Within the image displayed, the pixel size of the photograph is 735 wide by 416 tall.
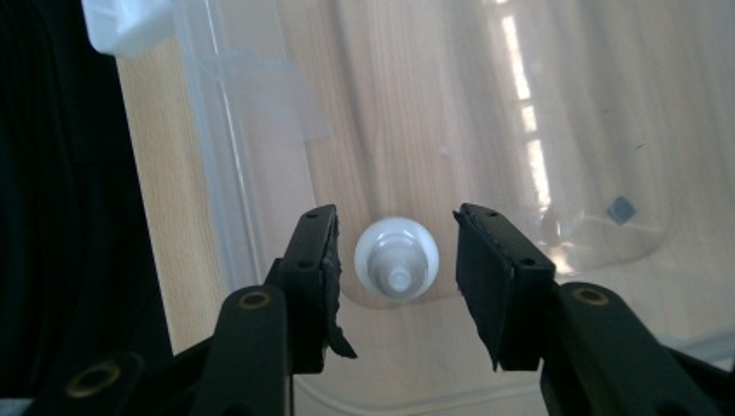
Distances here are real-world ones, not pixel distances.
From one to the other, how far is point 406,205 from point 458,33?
8.9cm

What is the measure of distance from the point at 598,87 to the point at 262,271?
191mm

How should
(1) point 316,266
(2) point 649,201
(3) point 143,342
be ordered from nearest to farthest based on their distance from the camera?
(1) point 316,266 → (2) point 649,201 → (3) point 143,342

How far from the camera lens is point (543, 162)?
0.609 ft

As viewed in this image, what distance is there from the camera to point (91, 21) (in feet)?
0.407

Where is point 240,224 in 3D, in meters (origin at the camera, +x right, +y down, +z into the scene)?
(-0.065, 0.009, 0.193)

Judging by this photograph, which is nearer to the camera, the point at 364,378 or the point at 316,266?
the point at 316,266

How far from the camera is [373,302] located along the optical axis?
18.9 centimetres

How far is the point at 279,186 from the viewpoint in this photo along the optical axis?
192mm

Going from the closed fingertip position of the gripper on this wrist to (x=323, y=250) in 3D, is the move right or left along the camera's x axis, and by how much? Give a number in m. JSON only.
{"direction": "left", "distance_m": 0.018}

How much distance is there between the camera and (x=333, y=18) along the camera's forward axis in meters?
0.189

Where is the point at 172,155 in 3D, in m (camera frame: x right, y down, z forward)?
(-0.100, -0.027, 0.194)

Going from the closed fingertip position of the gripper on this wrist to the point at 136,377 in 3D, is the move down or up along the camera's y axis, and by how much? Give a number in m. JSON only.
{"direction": "down", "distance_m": 0.018}

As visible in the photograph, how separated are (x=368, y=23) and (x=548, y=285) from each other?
16.3 cm

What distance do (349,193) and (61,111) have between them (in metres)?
0.169

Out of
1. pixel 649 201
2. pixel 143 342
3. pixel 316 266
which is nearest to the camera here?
pixel 316 266

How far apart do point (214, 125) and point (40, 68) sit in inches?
4.27

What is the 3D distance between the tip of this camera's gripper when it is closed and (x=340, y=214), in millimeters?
80

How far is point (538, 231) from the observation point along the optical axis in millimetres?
186

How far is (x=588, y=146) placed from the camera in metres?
0.185

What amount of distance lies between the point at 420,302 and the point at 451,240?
3.5cm

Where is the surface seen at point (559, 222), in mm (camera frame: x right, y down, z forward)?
(95, 7, 186)

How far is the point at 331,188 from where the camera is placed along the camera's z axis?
0.190 metres

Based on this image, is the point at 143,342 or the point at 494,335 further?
the point at 143,342

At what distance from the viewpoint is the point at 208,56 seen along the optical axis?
0.193 metres

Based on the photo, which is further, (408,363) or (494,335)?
(408,363)

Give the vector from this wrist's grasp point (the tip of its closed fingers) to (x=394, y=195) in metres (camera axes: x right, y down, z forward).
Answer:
(0.005, -0.013, 0.076)
